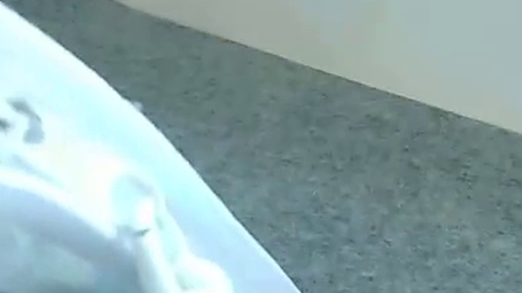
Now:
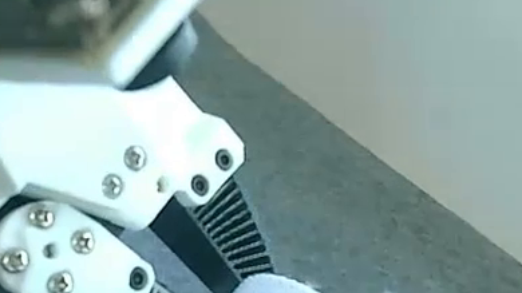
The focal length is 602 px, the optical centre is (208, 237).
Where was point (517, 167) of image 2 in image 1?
out of view
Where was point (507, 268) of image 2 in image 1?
out of view
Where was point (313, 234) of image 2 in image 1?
[310, 229]
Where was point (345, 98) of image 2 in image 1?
[292, 21]
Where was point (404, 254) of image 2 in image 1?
[448, 211]
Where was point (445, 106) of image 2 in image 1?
out of view
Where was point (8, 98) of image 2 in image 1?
out of view
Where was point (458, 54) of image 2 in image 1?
out of view
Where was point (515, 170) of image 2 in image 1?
out of view
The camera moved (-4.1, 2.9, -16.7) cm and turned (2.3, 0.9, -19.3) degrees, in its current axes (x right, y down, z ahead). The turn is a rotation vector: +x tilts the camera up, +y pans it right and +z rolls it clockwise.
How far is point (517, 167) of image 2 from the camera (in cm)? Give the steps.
Same point in image 1: out of view, so can't triangulate
Estimated depth ≈ 53.2 cm
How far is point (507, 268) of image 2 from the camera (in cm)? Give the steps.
Same point in image 1: out of view, so can't triangulate
Estimated depth ≈ 53.4 cm
